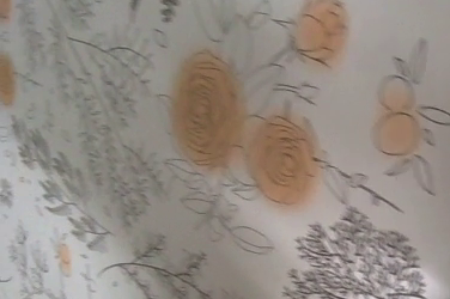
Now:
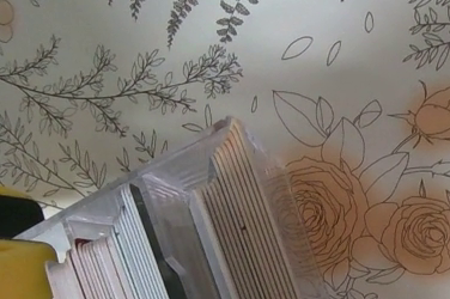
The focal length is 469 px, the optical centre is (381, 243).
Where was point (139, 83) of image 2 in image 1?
out of view
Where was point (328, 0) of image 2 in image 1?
out of view
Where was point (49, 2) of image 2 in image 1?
out of view
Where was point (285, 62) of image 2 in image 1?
out of view
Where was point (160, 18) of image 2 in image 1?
out of view
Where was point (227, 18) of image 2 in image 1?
out of view
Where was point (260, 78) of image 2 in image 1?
out of view
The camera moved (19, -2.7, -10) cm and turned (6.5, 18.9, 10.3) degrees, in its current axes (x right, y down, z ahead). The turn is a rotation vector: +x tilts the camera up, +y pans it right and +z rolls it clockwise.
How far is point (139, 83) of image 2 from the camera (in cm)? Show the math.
Same point in image 1: out of view, so can't triangulate
Estimated depth ~ 17.6 cm
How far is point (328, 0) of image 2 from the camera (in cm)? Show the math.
Same point in image 1: out of view, so can't triangulate
Estimated depth ~ 15.6 cm
